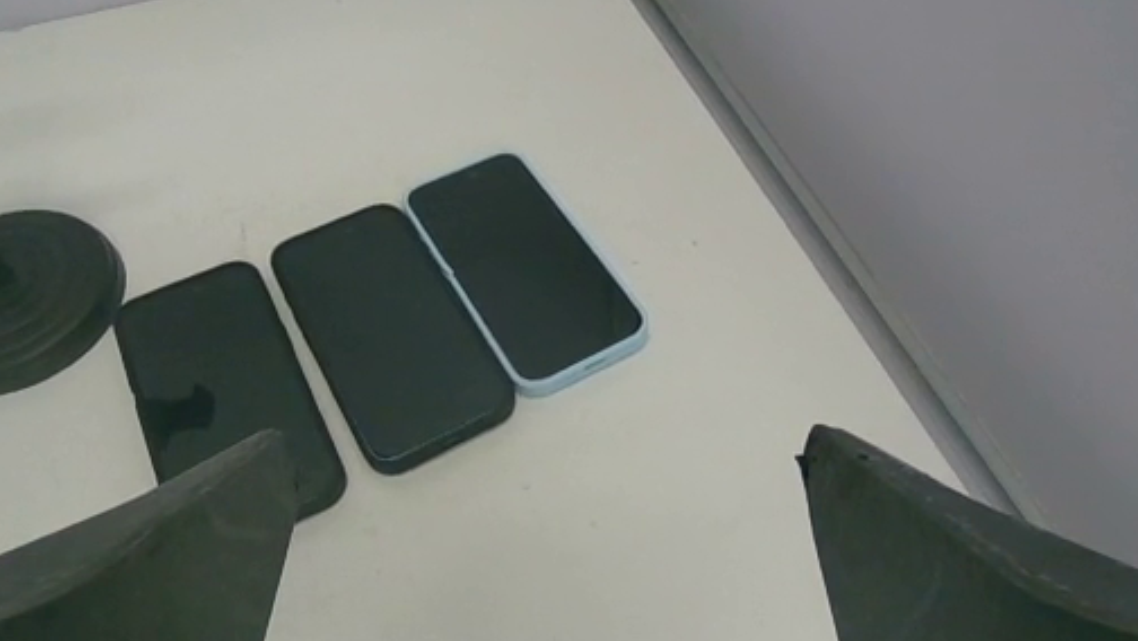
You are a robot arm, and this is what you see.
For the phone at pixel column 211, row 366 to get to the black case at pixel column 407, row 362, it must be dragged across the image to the right.
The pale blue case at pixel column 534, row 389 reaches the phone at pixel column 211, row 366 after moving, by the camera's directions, 15cm left, 1cm up and 1cm forward.
